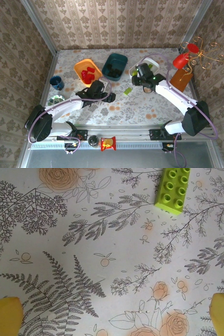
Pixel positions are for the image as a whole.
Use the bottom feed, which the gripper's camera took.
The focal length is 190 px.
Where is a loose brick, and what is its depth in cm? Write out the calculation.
Pixel: (173, 184)
Edge pixels: (159, 182), (186, 189)
Size in the image = √((186 - 159)² + (189 - 182)²) = 28 px
True size ≈ 3.3 cm
Depth = focal length × true size / size in the image = 190 × 3.3 / 28 = 22.4 cm
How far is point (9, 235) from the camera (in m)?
0.171
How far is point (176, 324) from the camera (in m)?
0.193
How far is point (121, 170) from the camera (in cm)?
21.7
